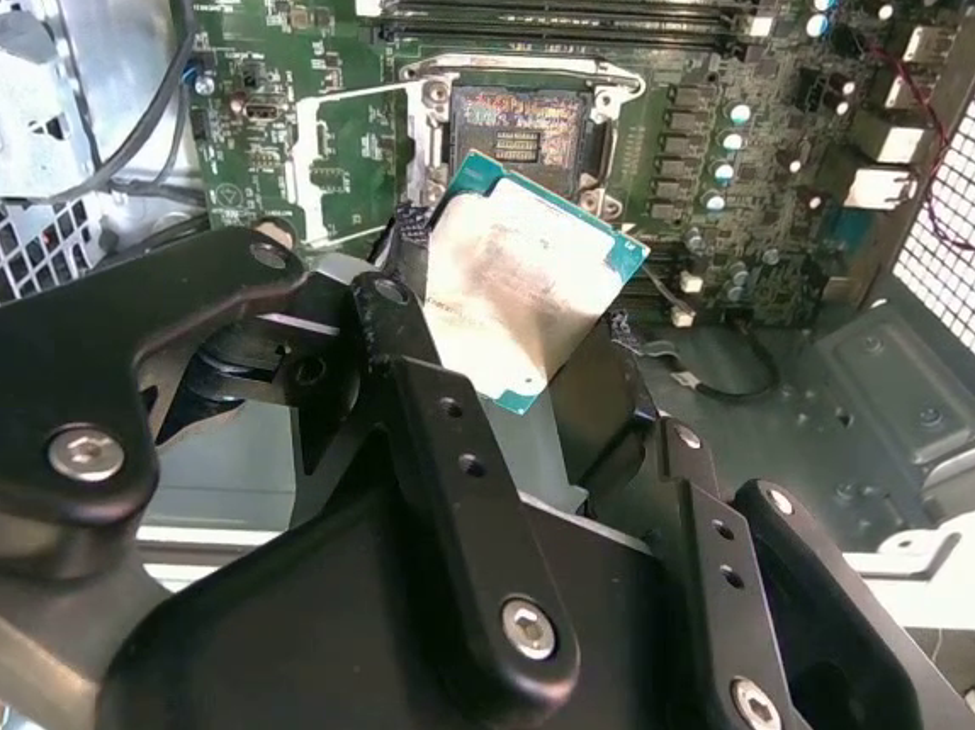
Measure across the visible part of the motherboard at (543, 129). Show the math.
True size: about 30.1 cm
Edge pixels: (192, 129), (926, 129)
Size in pixels = 926 - 192 = 734 px
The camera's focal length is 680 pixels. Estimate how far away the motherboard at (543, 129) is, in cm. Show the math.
Distance from the camera = focal length * true size / size in pixels = 680 * 30.1 / 734 = 27.9 cm
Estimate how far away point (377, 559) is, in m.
0.070
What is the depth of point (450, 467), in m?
0.076
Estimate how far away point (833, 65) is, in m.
0.274
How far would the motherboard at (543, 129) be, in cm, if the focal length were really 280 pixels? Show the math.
Distance from the camera = focal length * true size / size in pixels = 280 * 30.1 / 734 = 11.5 cm
